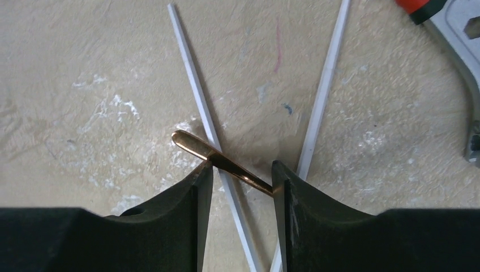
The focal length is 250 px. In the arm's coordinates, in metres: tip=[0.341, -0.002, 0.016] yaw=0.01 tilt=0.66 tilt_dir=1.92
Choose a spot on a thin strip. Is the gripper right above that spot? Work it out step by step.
Thin strip: at (232, 198)
Going straight down, the gripper lands at: (244, 161)
Gap right in the picture ≈ -0.008 m
Gap up in the picture ≈ -0.027 m
Picture right, in the arm's axes = (cos(yaw), sin(yaw)) = (cos(0.01), sin(0.01)) = (1.000, 0.010)
Picture up, in the arm's axes = (-sin(yaw), cos(yaw)) = (-0.010, 1.000)
Move = gap right × picture right + gap up × picture up = -0.008 × (1.000, 0.010) + (-0.027) × (-0.010, 1.000) = (-0.008, -0.027) m
New position = tip + move = (0.341, -0.002) + (-0.008, -0.027) = (0.333, -0.029) m
Distance to move = √((-0.008)² + (-0.027)²) = 0.028 m
Lined up (within 0.02 m)? 0.028 ≥ 0.02, so no
